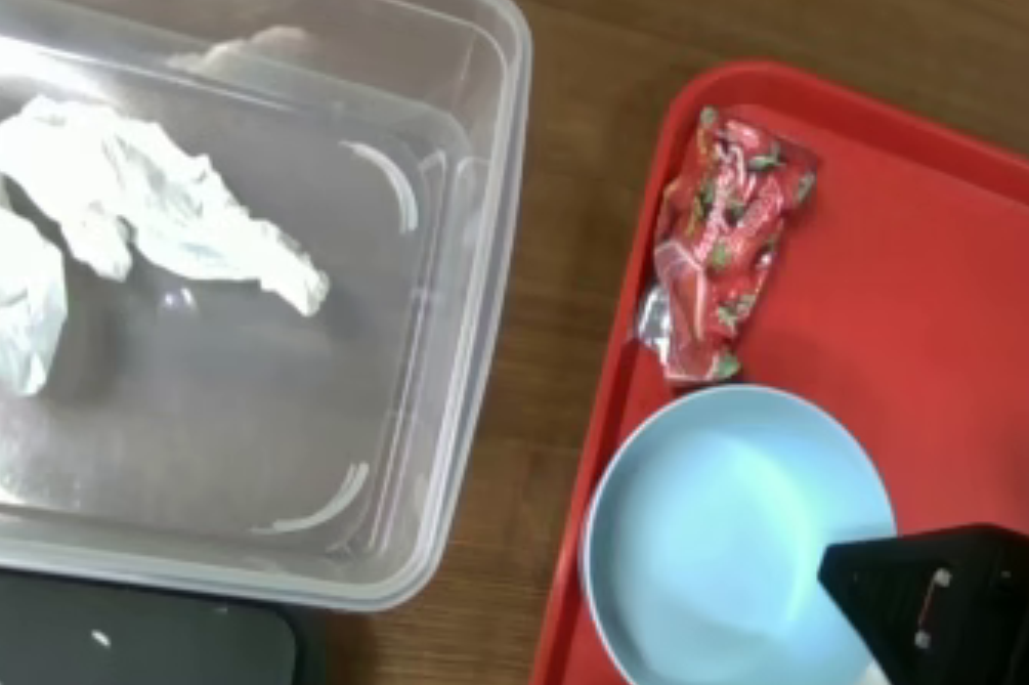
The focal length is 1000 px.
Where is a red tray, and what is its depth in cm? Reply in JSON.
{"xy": [972, 268], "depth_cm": 45.1}
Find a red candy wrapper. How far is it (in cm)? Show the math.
Pixel: (738, 188)
Opposite edges: (657, 230), (766, 274)
Apparent span = sqrt((766 - 657)**2 + (274 - 230)**2) = 118 px
Actual span ~ 4.9 cm
Depth = focal length * actual span / apparent span = 1000 * 4.9 / 118 = 41.5 cm
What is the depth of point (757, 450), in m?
0.393
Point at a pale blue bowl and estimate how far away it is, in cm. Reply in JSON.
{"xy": [738, 483], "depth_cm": 39.7}
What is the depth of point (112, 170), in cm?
31.9
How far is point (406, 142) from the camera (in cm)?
37.9
